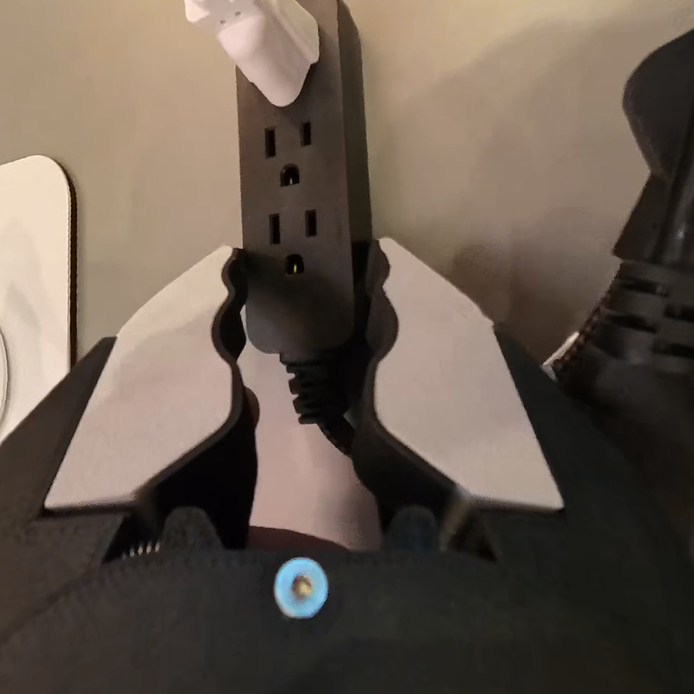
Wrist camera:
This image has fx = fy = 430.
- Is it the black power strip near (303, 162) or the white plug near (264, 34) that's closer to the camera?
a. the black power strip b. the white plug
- b
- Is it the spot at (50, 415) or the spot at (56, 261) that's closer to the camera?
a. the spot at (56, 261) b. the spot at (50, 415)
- b
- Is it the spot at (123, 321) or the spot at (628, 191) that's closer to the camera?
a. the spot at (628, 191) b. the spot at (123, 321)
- a
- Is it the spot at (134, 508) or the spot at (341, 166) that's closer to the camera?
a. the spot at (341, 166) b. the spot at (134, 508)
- b
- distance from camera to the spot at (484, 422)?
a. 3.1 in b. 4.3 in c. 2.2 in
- a
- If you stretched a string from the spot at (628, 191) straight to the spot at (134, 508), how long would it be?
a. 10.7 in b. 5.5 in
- b
